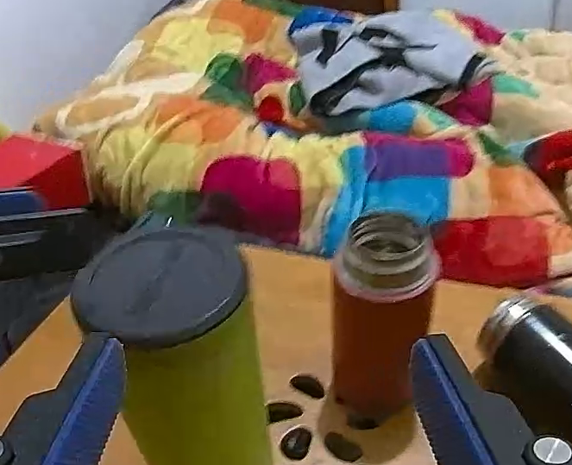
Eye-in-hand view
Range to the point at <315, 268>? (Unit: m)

Approximately 0.468 m

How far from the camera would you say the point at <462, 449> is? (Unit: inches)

Approximately 3.4 in

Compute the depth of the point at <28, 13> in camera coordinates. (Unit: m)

Approximately 1.503 m

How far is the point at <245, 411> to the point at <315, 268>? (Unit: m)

Approximately 0.271 m

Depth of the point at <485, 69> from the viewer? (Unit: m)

Approximately 0.828 m

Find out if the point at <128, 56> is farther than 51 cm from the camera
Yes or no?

Yes

